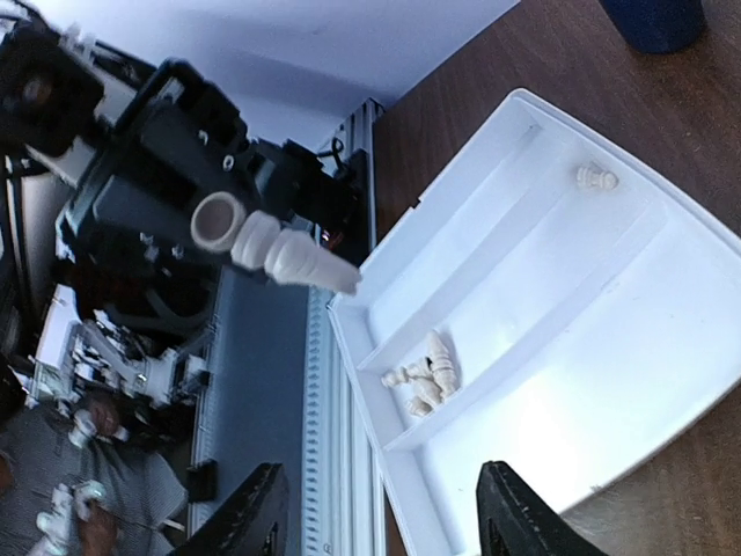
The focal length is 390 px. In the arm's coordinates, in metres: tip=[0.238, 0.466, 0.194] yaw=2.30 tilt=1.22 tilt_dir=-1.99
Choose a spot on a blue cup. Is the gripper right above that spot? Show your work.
Blue cup: pixel (654, 26)
Spot straight below the gripper: (601, 475)
Gap right in the image ≈ 0.175 m
Gap up in the image ≈ 0.258 m
Image right, in the arm's axes = (cos(yaw), sin(yaw)) = (cos(2.30), sin(2.30)) = (-0.666, 0.746)
Image up, in the arm's axes = (-sin(yaw), cos(yaw)) = (-0.746, -0.666)
Move = gap right · image right + gap up · image up = 0.175 · (-0.666, 0.746) + 0.258 · (-0.746, -0.666) = (-0.309, -0.041) m
Target = tip + move = (0.238, 0.466) + (-0.309, -0.041) = (-0.071, 0.425) m
Distance to move = √((-0.309)² + (-0.041)²) = 0.312 m
Lined up (within 0.02 m)? 0.312 ≥ 0.02, so no
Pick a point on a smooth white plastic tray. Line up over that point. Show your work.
Smooth white plastic tray: pixel (585, 306)
Spot straight below the gripper: (601, 475)
Gap right in the image ≈ 0.017 m, ignoring height (the point only appears left of the landing spot because of the viewpoint)
Gap up in the image ≈ 0.107 m
Image right, in the arm's axes = (cos(yaw), sin(yaw)) = (cos(2.30), sin(2.30)) = (-0.666, 0.746)
Image up, in the arm's axes = (-sin(yaw), cos(yaw)) = (-0.746, -0.666)
Move = gap right · image right + gap up · image up = 0.017 · (-0.666, 0.746) + 0.107 · (-0.746, -0.666) = (-0.091, -0.059) m
Target = tip + move = (0.238, 0.466) + (-0.091, -0.059) = (0.147, 0.407) m
Distance to move = √((-0.091)² + (-0.059)²) = 0.108 m
Lined up before moving (within 0.02 m)? 0.108 ≥ 0.02, so no
